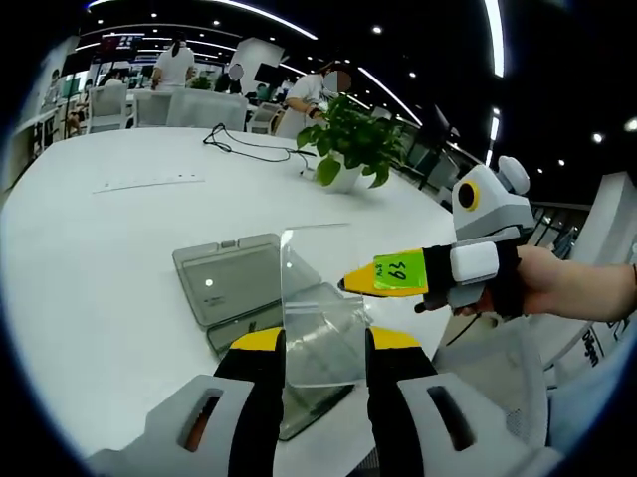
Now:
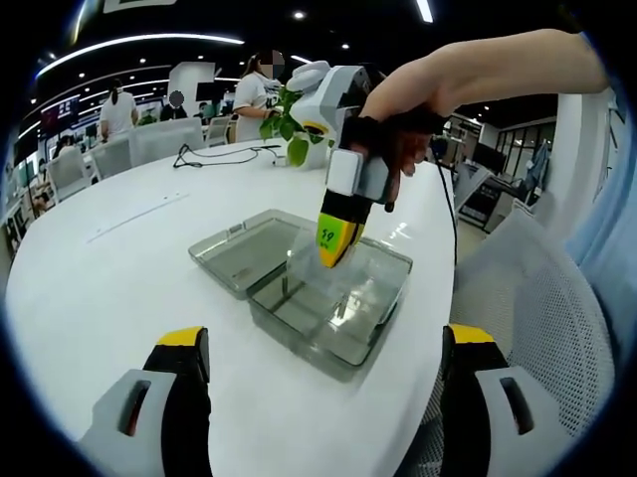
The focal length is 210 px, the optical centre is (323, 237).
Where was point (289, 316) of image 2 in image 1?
hidden
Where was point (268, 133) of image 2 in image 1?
[304, 142]
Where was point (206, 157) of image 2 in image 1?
[239, 143]
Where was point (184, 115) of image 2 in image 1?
[238, 90]
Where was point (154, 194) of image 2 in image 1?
[172, 166]
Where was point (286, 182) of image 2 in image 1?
[304, 200]
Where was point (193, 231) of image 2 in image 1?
[190, 225]
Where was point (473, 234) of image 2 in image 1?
hidden
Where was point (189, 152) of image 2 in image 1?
[224, 132]
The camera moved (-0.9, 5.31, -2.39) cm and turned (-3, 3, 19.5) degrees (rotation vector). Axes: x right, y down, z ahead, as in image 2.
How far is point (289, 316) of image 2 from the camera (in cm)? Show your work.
Same point in image 1: hidden, so can't triangulate
Depth: about 20.6 cm
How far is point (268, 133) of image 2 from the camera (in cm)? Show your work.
Same point in image 1: (304, 142)
Lens distortion: too large to triangulate
Depth: about 58.8 cm
